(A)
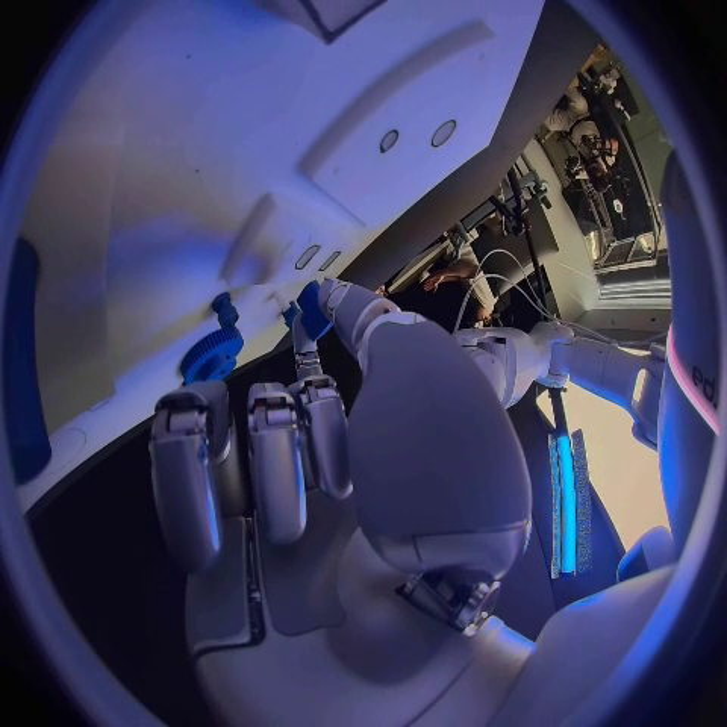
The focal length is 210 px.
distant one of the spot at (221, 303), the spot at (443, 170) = the spot at (443, 170)
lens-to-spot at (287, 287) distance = 17.4 cm
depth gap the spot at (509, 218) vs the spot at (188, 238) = 48.6 cm
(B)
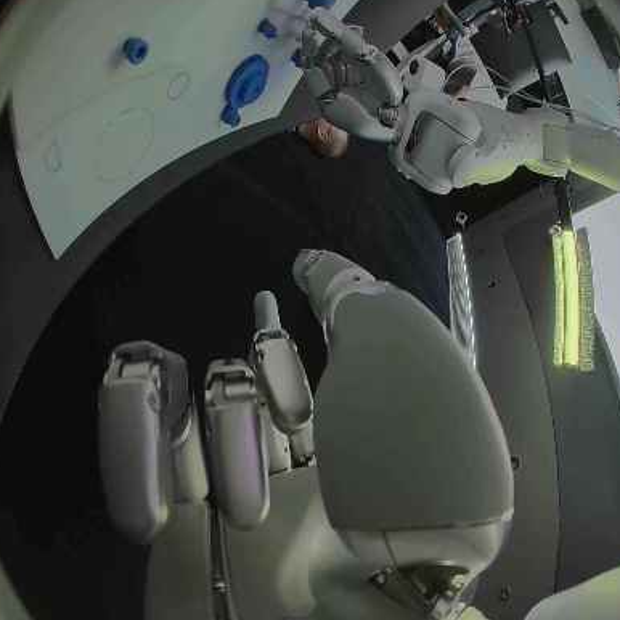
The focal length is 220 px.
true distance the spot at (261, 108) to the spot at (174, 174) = 15.8 cm
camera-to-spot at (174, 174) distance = 25.8 cm
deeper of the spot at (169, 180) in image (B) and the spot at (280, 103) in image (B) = the spot at (280, 103) in image (B)
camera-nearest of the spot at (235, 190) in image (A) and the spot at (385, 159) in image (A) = the spot at (235, 190) in image (A)
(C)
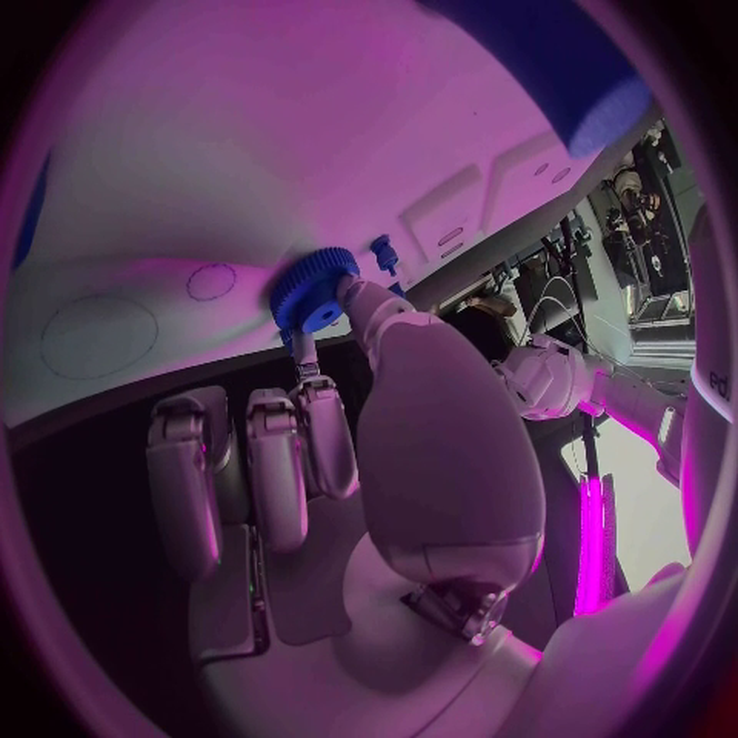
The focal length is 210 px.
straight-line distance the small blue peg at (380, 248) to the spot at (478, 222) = 10.2 cm
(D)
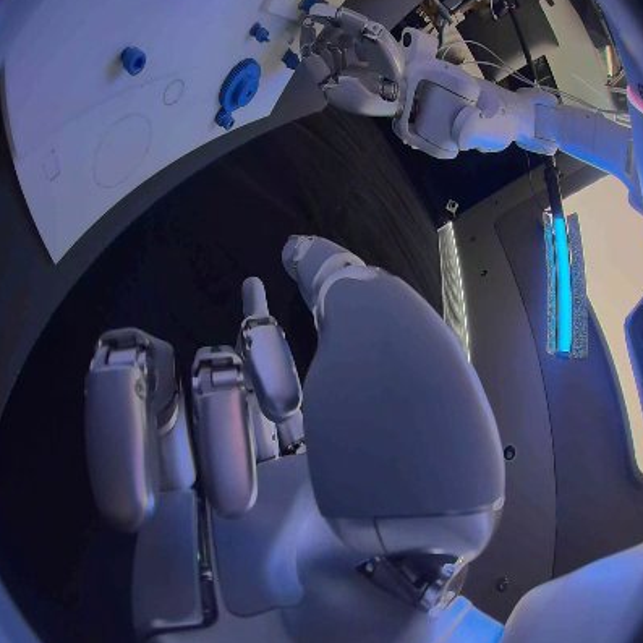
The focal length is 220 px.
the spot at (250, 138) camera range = 39.8 cm
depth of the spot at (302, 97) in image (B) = 40.9 cm
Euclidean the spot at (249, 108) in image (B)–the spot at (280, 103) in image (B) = 9.0 cm
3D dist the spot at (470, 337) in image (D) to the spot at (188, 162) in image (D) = 215.5 cm
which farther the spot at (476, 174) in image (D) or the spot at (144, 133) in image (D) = the spot at (476, 174) in image (D)
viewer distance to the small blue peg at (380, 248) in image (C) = 12.6 cm
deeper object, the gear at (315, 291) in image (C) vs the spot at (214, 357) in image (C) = the spot at (214, 357) in image (C)
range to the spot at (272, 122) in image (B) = 39.9 cm
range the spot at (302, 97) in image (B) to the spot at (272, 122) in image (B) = 9.1 cm
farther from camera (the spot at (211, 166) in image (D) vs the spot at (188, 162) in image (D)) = the spot at (211, 166) in image (D)
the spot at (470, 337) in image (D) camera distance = 172.2 cm
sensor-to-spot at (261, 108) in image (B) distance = 29.8 cm
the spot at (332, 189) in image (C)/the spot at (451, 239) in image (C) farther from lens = the spot at (451, 239) in image (C)
